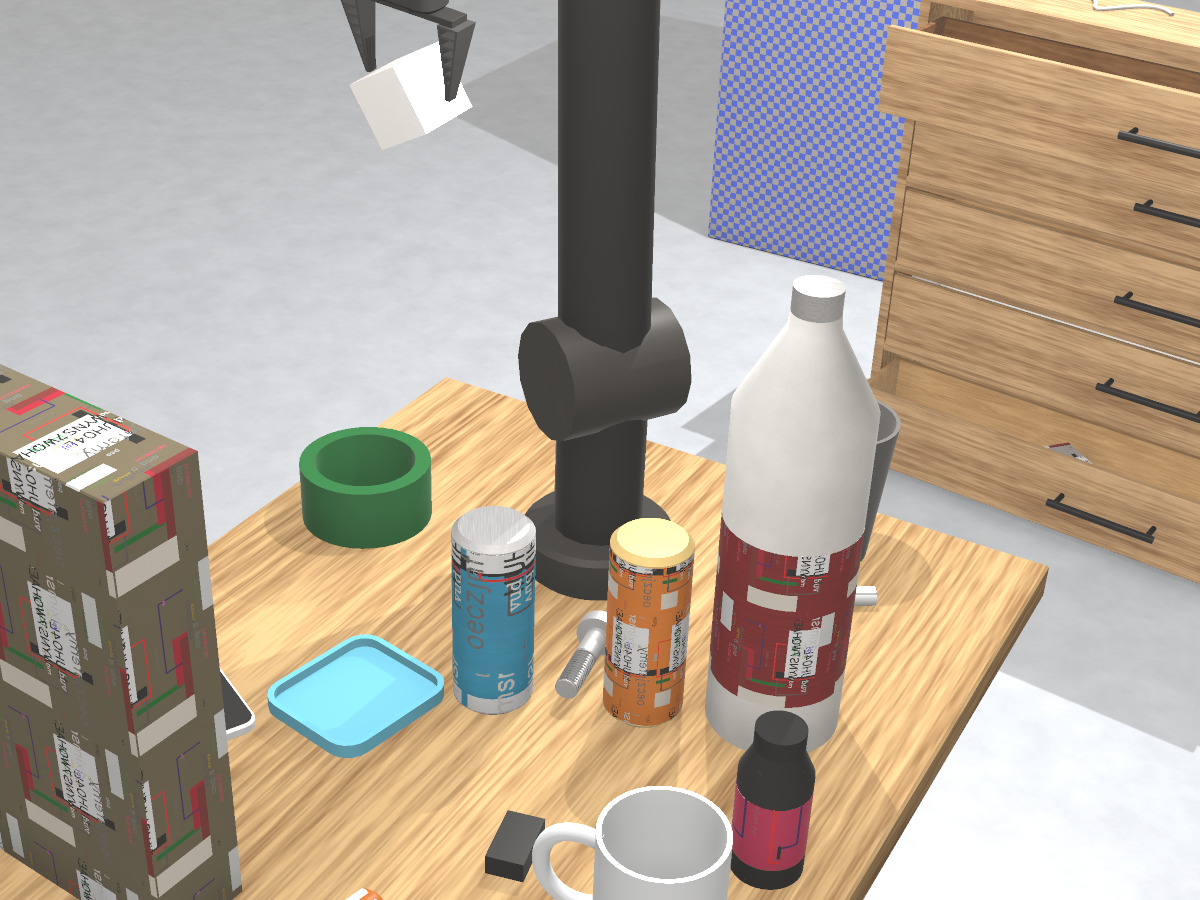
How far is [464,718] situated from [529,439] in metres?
0.362

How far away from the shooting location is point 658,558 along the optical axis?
3.373 ft

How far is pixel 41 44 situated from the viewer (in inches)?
165.57

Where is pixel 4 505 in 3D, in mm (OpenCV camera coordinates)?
(-290, 27, 819)

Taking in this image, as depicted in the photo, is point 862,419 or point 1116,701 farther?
point 1116,701

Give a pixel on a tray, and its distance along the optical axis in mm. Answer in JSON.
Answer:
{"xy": [355, 695], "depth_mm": 1109}

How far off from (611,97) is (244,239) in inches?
90.49

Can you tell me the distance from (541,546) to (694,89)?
9.973 feet

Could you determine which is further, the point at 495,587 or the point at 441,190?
the point at 441,190

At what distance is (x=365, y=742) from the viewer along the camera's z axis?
3.481 ft

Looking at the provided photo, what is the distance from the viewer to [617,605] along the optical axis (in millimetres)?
1053

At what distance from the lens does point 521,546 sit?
1.039 metres

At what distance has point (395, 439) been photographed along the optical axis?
1308mm

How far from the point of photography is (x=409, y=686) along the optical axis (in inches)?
44.07

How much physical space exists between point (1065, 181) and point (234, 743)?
1.631 m

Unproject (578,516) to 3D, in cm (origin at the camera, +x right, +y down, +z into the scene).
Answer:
(-1.5, 4.8, 120.5)

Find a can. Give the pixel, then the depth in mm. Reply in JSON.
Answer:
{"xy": [647, 621], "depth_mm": 1047}

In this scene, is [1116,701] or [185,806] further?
[1116,701]

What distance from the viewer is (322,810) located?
3.346 ft
